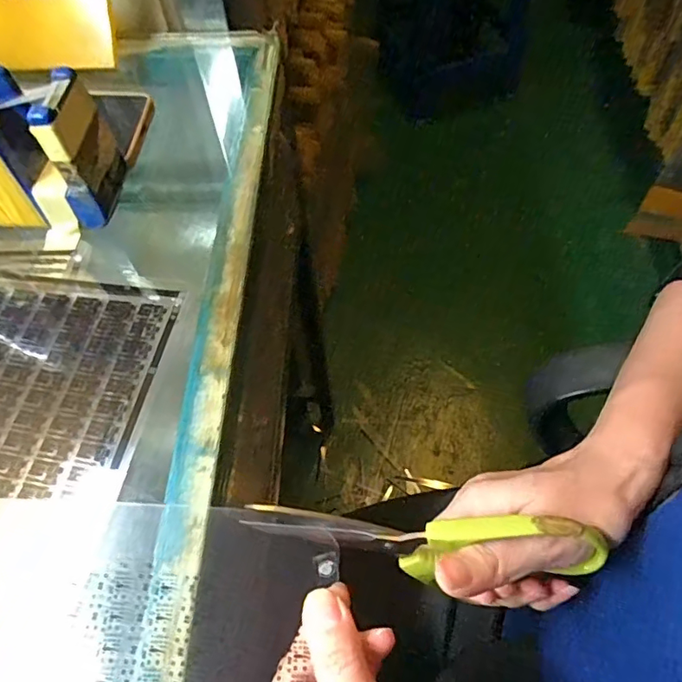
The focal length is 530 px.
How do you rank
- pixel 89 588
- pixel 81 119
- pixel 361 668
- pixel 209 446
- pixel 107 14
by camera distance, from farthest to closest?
pixel 107 14 → pixel 81 119 → pixel 209 446 → pixel 89 588 → pixel 361 668

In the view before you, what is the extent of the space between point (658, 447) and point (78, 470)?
0.948 feet

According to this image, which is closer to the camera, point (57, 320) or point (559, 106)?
point (57, 320)

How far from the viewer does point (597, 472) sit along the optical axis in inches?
9.71

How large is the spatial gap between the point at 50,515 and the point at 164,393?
0.261 ft

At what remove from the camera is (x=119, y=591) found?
22.5 centimetres

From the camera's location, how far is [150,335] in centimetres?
30.2

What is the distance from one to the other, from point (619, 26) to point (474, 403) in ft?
3.961

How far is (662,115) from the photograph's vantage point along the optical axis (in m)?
1.227

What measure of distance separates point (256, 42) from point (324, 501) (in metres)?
0.792

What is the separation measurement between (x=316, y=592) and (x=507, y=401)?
1007 millimetres

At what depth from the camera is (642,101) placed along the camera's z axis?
1.332 metres

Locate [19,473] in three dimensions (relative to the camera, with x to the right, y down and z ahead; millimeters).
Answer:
(-161, 68, 260)

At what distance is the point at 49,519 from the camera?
0.246m

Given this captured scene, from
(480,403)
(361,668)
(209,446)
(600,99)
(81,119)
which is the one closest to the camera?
(361,668)

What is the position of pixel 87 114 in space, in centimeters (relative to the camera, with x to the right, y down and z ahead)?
(-14.5, -12.7, 31.6)

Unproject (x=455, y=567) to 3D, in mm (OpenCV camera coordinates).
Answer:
(48, 95, 211)

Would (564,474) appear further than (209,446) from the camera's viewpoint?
No

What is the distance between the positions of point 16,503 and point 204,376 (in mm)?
108

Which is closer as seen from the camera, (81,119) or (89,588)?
(89,588)

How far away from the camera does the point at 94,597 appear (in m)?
0.224

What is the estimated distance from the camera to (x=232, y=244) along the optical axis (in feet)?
1.132

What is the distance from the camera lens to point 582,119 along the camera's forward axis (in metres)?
1.400
